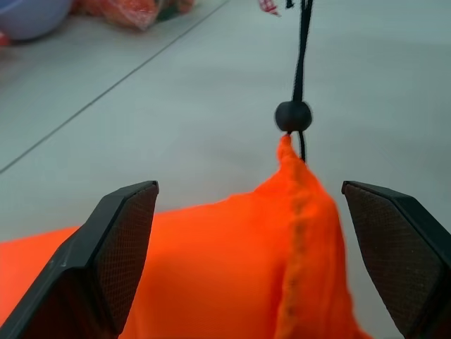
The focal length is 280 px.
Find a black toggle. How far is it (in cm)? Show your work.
Pixel: (293, 114)
Edges: (275, 116), (311, 116)
Size in pixels = 311 - 275 = 36 px
True size ≈ 1.6 cm
Distance from the camera = focal length · true size / size in pixels = 280 · 1.6 / 36 = 12.4 cm
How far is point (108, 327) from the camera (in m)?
0.065
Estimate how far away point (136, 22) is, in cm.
31.9
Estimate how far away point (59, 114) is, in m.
0.232
